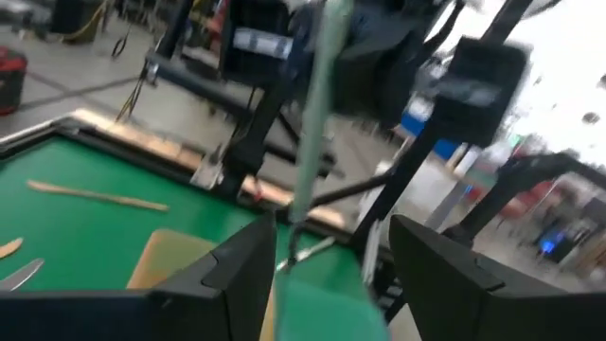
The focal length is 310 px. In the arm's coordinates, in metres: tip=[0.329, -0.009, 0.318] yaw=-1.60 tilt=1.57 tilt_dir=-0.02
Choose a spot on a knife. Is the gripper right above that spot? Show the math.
Knife: at (22, 275)
Spot straight below the gripper: below the image
Offset right in the image ≈ -0.229 m
Offset up in the image ≈ 0.198 m
Image right, in the arm's axes = (cos(yaw), sin(yaw)) = (cos(-1.60), sin(-1.60)) = (-0.029, -1.000)
Image up, in the arm's axes = (-sin(yaw), cos(yaw)) = (1.000, -0.029)
Move = offset right * image right + offset up * image up = -0.229 * (-0.029, -1.000) + 0.198 * (1.000, -0.029) = (0.205, 0.223) m
Target = tip + move = (0.329, -0.009) + (0.205, 0.223) = (0.534, 0.214) m
Distance to move = sqrt(0.205^2 + 0.223^2) = 0.303 m
Lined up (within 0.02 m)? 0.303 >= 0.02, so no
